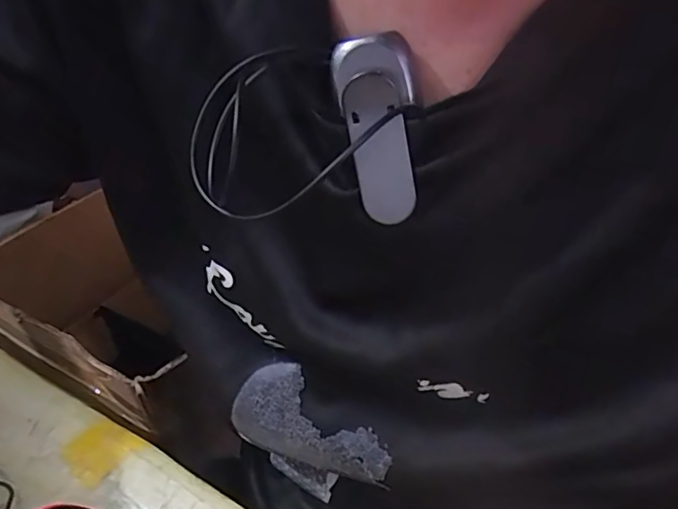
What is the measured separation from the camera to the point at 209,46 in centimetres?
21.5

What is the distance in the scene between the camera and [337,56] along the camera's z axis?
17.0 cm

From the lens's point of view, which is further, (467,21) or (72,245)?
(72,245)

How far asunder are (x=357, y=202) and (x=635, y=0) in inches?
3.71

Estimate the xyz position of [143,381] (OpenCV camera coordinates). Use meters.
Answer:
(-0.199, 0.130, 0.571)

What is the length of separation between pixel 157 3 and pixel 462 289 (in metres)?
0.16

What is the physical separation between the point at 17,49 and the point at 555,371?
0.819 ft

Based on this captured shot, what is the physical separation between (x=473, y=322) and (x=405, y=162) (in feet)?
0.22

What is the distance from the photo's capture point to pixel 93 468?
29.0cm

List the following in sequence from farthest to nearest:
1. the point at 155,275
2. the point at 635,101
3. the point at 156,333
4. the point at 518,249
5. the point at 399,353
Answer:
the point at 156,333 → the point at 155,275 → the point at 399,353 → the point at 518,249 → the point at 635,101

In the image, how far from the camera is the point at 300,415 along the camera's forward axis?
25.0 centimetres

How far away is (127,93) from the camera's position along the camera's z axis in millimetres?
234

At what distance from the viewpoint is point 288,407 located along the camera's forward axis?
0.824 ft

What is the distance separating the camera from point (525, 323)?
7.64 inches

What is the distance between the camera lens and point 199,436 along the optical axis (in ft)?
2.35

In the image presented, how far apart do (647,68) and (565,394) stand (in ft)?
0.37

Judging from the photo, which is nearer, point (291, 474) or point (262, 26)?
point (262, 26)

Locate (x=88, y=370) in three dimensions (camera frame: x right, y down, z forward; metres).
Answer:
(-0.289, 0.134, 0.645)

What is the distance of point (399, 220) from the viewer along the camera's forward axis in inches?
6.85

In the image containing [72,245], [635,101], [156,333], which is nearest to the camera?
[635,101]

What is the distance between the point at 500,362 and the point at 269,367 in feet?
0.35

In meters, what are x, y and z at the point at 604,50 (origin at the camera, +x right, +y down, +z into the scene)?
(0.074, -0.057, 0.157)

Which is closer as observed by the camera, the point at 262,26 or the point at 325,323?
the point at 262,26
